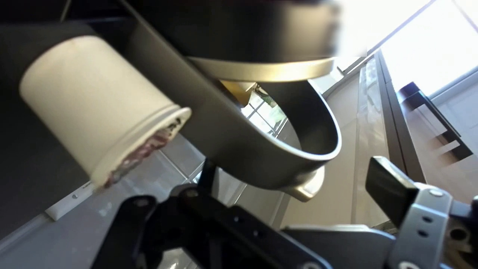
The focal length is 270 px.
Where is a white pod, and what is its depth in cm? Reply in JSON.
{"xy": [112, 118], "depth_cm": 9.2}
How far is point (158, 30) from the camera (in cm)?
12.3
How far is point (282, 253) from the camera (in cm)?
7.4
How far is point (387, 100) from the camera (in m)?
0.655
